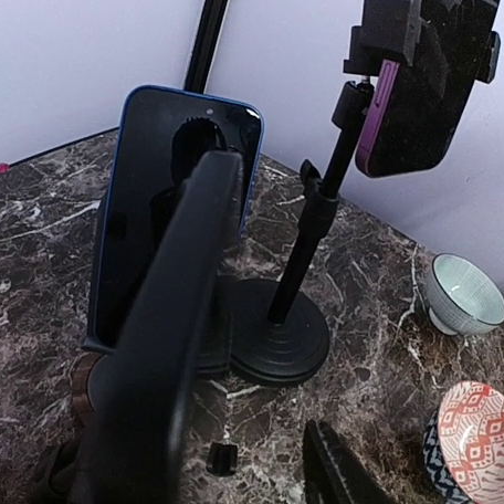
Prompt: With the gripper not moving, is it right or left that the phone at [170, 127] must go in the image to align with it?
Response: Right

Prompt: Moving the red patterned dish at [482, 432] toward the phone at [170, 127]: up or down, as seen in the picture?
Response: Up

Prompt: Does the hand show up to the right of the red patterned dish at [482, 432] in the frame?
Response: No

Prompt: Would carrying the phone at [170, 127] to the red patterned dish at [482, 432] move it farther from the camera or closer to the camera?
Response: Farther

